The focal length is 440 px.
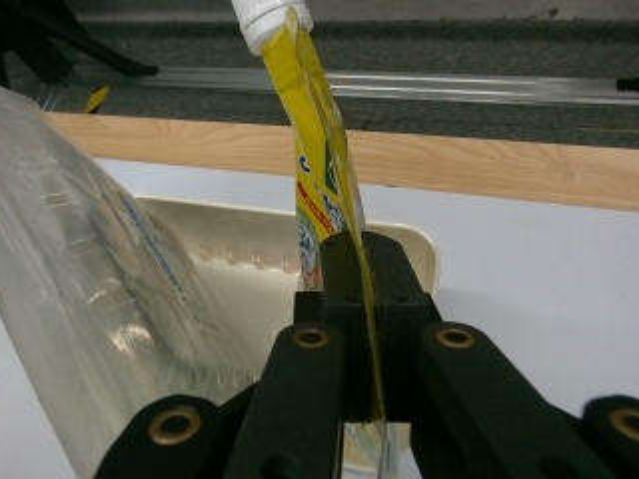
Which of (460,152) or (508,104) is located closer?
(460,152)

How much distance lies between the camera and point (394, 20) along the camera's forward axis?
128.3 centimetres

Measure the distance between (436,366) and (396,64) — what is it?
4.179ft

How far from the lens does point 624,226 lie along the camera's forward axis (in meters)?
0.33

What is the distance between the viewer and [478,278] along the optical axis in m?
0.34

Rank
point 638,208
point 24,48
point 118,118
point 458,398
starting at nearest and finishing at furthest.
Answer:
point 458,398
point 638,208
point 118,118
point 24,48

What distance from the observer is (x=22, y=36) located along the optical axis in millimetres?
1300

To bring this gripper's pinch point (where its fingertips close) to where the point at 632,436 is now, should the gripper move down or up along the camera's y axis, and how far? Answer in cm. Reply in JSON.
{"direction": "down", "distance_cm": 1.7}

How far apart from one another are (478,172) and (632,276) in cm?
14.5

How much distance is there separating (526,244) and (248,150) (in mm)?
278

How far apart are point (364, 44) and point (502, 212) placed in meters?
1.07

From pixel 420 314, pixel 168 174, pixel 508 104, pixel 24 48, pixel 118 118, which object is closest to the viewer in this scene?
pixel 420 314

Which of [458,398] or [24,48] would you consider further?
[24,48]

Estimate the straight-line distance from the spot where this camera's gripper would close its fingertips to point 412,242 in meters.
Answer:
0.17

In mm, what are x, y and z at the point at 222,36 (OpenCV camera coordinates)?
(-312, -654, 1392)

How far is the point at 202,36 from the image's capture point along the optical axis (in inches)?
55.45

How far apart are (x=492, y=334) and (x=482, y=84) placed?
989 mm

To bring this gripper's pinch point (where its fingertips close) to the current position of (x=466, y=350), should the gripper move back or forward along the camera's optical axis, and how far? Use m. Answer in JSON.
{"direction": "back", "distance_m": 0.044}

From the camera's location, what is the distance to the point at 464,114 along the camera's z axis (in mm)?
1120

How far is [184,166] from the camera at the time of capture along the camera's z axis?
0.43 meters

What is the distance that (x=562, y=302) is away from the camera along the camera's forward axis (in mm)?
317

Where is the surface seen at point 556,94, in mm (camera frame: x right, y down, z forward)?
(596, -365, 1087)

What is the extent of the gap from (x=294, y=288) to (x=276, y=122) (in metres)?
0.94

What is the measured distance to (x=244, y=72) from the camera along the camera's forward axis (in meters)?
1.31

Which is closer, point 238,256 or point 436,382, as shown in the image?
point 436,382

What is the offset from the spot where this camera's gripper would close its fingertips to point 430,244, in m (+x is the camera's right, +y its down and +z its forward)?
(0.057, -0.003, 0.145)

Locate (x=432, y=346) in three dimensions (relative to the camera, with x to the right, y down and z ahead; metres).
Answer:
(0.018, 0.017, 0.069)
